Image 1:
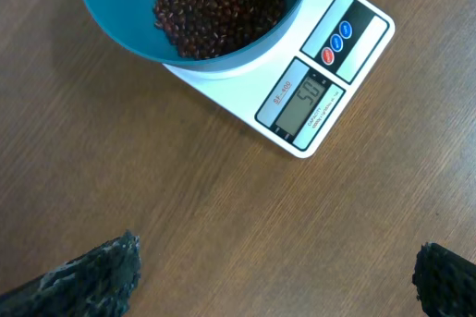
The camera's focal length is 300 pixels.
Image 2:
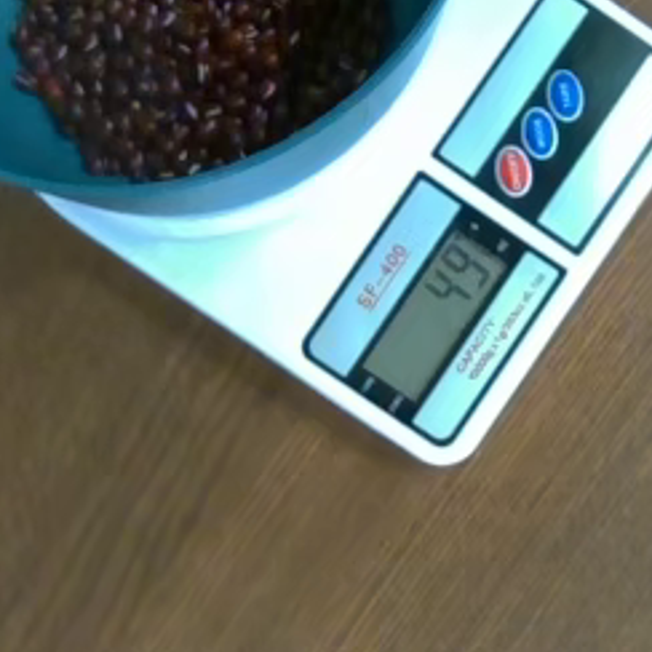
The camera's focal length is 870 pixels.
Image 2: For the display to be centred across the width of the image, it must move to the left.
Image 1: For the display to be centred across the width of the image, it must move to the left.
